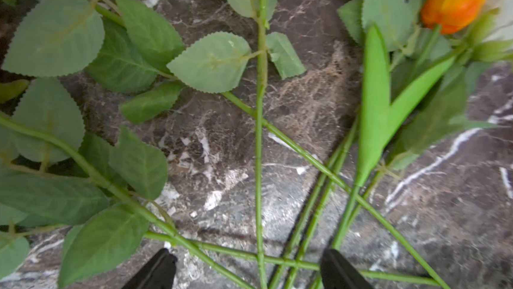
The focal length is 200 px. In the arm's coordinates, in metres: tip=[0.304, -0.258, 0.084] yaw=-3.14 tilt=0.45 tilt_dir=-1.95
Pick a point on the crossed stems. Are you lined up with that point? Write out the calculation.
Crossed stems: at (259, 153)
Going straight down, the gripper lands at: (232, 204)
Error right in the image ≈ 0.018 m
Error up in the image ≈ 0.043 m
Image right, in the arm's axes = (cos(yaw), sin(yaw)) = (cos(-3.14), sin(-3.14)) = (-1.000, -0.002)
Image up, in the arm's axes = (-sin(yaw), cos(yaw)) = (0.002, -1.000)
Move = error right * image right + error up * image up = 0.018 * (-1.000, -0.002) + 0.043 * (0.002, -1.000) = (-0.018, -0.043) m
Goal = tip + move = (0.304, -0.258) + (-0.018, -0.043) = (0.286, -0.301) m
Length of the move = sqrt((-0.018)^2 + (-0.043)^2) = 0.047 m
Lined up (within 0.02 m)? 0.047 >= 0.02, so no
